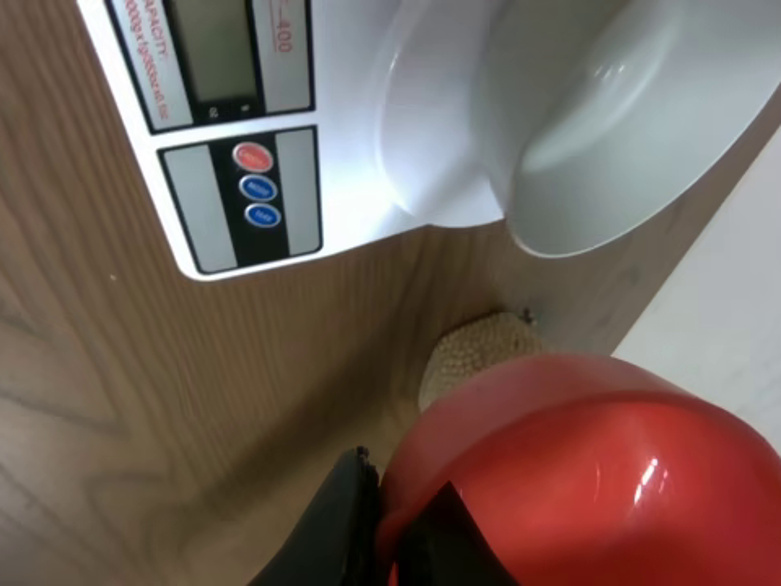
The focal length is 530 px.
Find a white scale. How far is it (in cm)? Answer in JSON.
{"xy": [340, 122], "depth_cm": 19.3}
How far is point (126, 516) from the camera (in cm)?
40.9
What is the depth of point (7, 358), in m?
0.23
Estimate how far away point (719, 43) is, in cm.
19.2
